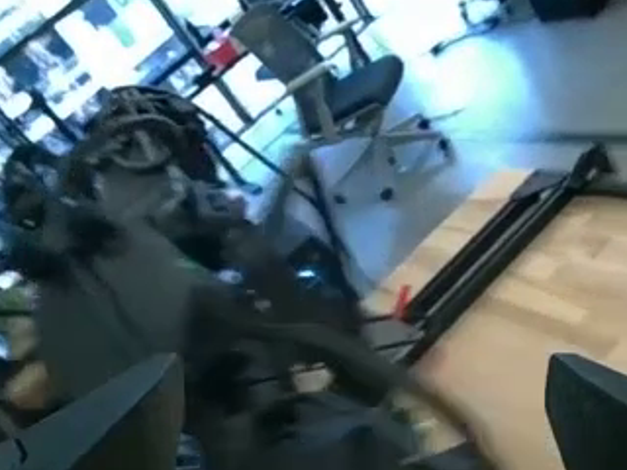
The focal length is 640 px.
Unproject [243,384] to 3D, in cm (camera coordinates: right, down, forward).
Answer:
(-2.8, 6.0, 25.5)

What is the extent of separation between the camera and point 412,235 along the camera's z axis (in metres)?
2.891

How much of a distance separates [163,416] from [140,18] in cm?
500.3

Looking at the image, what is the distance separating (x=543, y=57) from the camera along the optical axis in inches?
139.11

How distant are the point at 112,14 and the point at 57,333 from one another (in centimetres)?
486.6

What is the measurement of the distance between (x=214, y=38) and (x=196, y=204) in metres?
4.813

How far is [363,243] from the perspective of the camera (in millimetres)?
3099

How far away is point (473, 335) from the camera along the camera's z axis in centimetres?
74.2

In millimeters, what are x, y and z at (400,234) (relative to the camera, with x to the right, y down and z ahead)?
(402, -2, 2954)

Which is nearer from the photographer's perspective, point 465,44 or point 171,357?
point 171,357

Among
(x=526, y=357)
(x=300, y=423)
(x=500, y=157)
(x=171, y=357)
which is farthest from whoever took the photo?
(x=500, y=157)

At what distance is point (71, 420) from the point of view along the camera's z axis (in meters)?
0.077

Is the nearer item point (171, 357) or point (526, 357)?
point (171, 357)

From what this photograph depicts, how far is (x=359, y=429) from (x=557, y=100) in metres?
3.146

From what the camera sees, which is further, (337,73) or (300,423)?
(337,73)

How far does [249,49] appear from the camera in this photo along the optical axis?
360.1cm

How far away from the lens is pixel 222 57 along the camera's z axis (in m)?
4.691

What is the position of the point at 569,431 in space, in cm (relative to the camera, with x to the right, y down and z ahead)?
(4.0, 3.1, 9.8)

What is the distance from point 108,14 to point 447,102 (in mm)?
2500

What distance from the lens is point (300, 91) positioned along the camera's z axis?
10.632ft

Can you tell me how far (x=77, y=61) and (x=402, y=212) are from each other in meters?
2.815

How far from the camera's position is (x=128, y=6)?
15.233ft

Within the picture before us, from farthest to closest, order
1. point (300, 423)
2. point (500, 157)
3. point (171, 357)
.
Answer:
point (500, 157) > point (300, 423) > point (171, 357)
